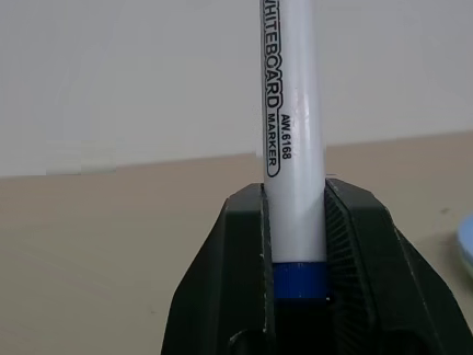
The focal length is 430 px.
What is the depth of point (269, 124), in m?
0.094
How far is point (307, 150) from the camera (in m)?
0.091
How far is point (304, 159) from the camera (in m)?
0.091
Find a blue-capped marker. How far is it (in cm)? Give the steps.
Pixel: (293, 155)
Edges: (263, 97), (318, 96)
Apparent span = √((318 − 263)² + (97 − 96)²) = 55 px
Real span ≈ 1.2 cm
Distance from the camera = focal length × real span ÷ apparent span = 430 × 1.2 ÷ 55 = 9.4 cm
